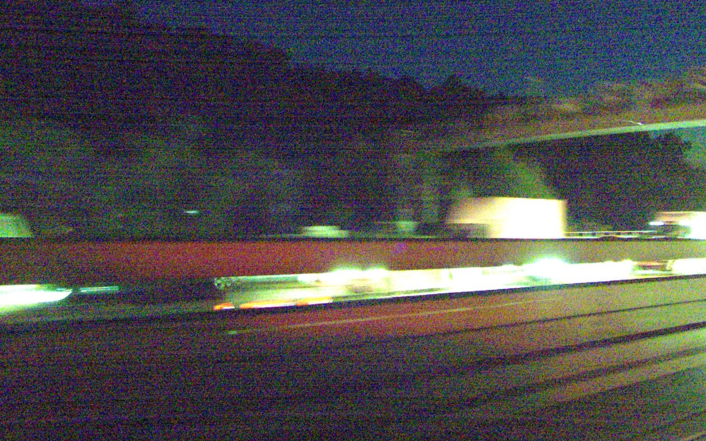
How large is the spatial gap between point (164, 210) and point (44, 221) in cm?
598

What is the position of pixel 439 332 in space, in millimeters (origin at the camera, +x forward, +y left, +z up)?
(2735, -471, -591)

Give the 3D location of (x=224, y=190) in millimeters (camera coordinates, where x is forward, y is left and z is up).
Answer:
(27938, 7391, 1683)

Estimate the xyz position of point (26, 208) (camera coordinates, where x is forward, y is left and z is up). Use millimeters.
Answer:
(25487, 17664, 632)

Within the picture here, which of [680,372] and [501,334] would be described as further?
[680,372]

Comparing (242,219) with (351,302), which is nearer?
(351,302)

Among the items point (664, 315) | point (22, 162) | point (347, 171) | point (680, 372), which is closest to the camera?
point (664, 315)

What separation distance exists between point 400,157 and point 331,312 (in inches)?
1268

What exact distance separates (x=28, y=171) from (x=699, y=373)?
27.9 meters

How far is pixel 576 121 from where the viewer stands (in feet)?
79.2

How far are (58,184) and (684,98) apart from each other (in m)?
28.3

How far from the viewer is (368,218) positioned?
4528 cm

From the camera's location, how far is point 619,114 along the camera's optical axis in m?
22.5

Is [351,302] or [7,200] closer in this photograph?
[351,302]

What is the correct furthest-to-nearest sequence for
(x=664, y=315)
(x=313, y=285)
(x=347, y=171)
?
(x=347, y=171) > (x=664, y=315) > (x=313, y=285)

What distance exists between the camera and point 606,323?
3571 millimetres

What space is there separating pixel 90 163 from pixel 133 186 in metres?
2.39

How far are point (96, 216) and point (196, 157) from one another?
6273 mm

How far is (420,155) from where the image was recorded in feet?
132

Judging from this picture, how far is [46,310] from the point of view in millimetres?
1732

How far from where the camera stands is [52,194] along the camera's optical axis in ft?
81.3

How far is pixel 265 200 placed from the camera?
33711mm

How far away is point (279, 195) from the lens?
121ft
